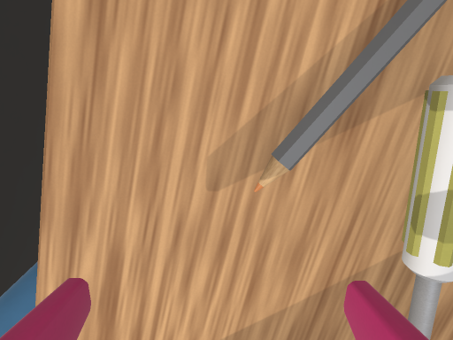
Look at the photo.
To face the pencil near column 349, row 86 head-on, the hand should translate 0.046 m right and 0.064 m up.
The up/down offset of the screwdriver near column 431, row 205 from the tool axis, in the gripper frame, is 0.022 m up.
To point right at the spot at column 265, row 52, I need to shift 0.018 m right and 0.075 m up.
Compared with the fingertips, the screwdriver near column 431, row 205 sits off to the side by 0.079 m right.
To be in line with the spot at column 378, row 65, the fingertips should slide 0.055 m right.
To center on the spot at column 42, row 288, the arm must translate left.
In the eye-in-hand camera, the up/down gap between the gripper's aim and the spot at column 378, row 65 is 0.070 m up.
